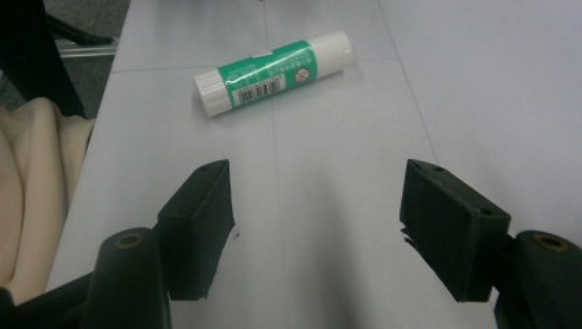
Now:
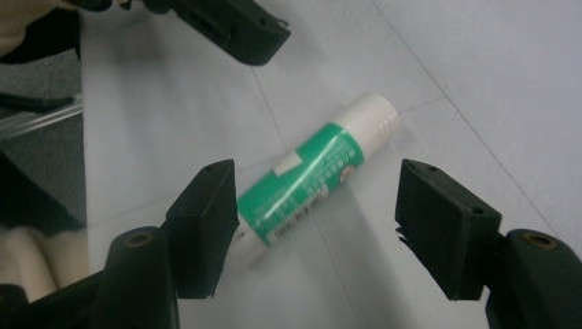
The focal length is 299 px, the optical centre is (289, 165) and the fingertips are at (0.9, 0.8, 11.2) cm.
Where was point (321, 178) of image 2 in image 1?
[282, 68]
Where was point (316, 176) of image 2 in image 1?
[278, 65]
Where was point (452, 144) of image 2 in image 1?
[388, 88]
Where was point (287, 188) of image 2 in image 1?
[257, 68]
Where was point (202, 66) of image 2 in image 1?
out of view
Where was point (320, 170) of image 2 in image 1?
[282, 63]
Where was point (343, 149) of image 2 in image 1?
[303, 55]
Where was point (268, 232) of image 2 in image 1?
[234, 89]
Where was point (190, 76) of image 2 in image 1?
out of view
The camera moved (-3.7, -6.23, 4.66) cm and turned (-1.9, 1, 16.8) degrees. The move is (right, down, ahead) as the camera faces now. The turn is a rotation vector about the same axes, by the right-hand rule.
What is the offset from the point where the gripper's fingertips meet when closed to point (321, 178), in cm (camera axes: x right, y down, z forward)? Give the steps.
In image 1: (282, 68)
Lens distortion: small
With the camera's turn undone = (282, 68) rotated by (1.9, -1, -16.8) degrees = (247, 64)
Shift in y = 64 - 178 = -114 px
Pixels from centre = 64 - 165 = -101 px
Depth = (focal length × move down - pixels from centre × move ahead) / shift = (299 × (-6.23) - (-101) × 4.66) / (-114) = (-1862.77 - (-470.66)) / (-114) = -1392.11 / (-114) = 12.2 cm
Right of the camera = (x - centre x) × depth / focal length = (321 - 289) × 12.2 / 299 = 1.3 cm
Down from the camera = (y - centre y) × depth / focal length = (178 - 165) × 12.2 / 299 = 0.5 cm
From the fingertips = (right, down, depth) - fingertips = (1.3, 0.5, 12.2) - (0.9, 0.8, 11.2) = (0.4, -0.3, 1.0) cm
Between the fingers? maybe
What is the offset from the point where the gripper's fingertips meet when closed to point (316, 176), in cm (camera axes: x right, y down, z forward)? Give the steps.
In image 1: (278, 65)
Lens distortion: small
With the camera's turn undone = (278, 65) rotated by (1.9, -1, -16.8) degrees = (242, 62)
Shift in y = 62 - 176 = -114 px
Pixels from centre = 62 - 165 = -103 px
Depth = (focal length × move down - pixels from centre × move ahead) / shift = (299 × (-6.23) - (-103) × 4.66) / (-114) = (-1862.77 - (-479.98)) / (-114) = -1382.79 / (-114) = 12.1 cm
Right of the camera = (x - centre x) × depth / focal length = (316 - 289) × 12.1 / 299 = 1.1 cm
Down from the camera = (y - centre y) × depth / focal length = (176 - 165) × 12.1 / 299 = 0.4 cm
From the fingertips = (right, down, depth) - fingertips = (1.1, 0.4, 12.1) - (0.9, 0.8, 11.2) = (0.2, -0.4, 0.9) cm
Between the fingers? maybe
